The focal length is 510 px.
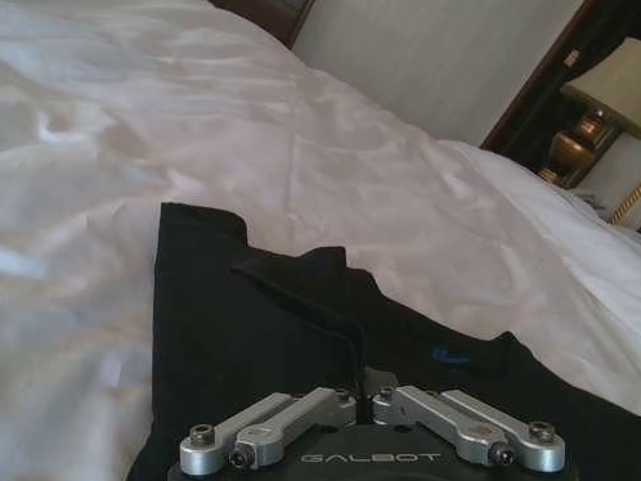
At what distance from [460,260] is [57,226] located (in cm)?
47.6

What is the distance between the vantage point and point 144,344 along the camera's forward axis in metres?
0.26

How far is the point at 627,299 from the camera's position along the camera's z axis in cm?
86.5

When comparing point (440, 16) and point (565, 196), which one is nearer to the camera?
point (565, 196)

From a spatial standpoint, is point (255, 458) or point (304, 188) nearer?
point (255, 458)

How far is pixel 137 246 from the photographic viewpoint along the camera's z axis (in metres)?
0.31

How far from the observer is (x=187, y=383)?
0.24 meters

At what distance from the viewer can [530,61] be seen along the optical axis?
345.1 centimetres

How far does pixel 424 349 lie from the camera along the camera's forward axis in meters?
0.40

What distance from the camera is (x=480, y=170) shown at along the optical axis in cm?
147.6

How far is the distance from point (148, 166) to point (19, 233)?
0.471 ft

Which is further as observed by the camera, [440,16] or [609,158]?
[440,16]

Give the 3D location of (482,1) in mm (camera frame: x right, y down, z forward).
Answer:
(1024, -1511, 3263)

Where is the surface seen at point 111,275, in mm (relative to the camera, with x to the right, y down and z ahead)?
(-115, 20, 279)

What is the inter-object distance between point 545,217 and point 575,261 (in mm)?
199

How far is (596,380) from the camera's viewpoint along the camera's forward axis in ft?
1.79

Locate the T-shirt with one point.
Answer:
(301, 323)

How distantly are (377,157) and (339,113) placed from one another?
207 millimetres
